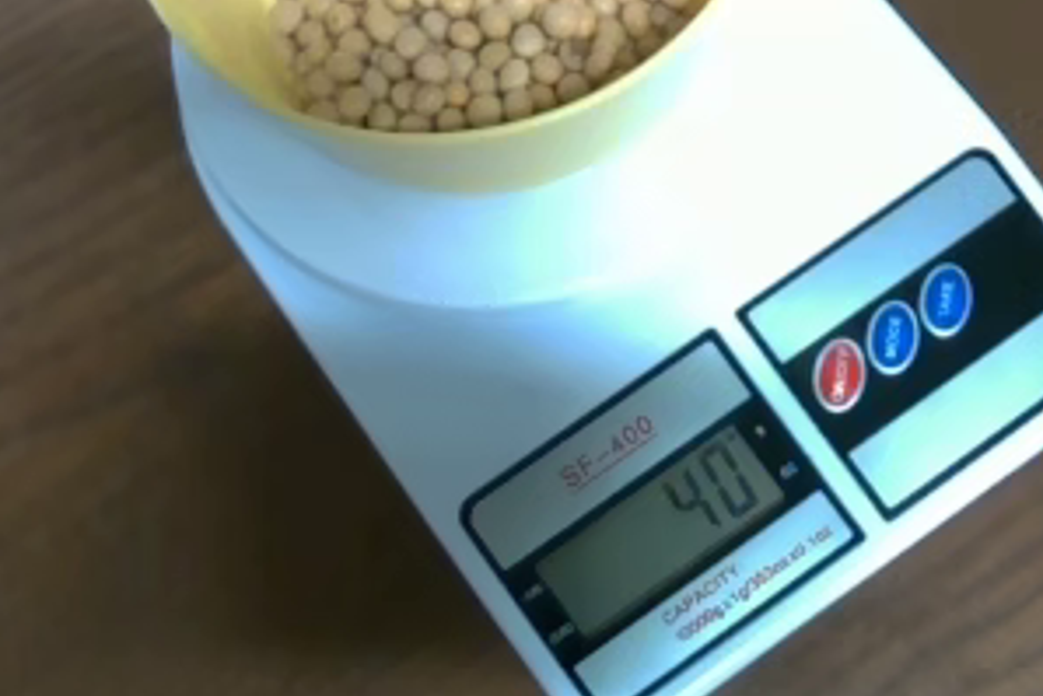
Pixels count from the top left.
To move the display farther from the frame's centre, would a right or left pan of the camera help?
left

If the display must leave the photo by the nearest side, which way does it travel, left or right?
right

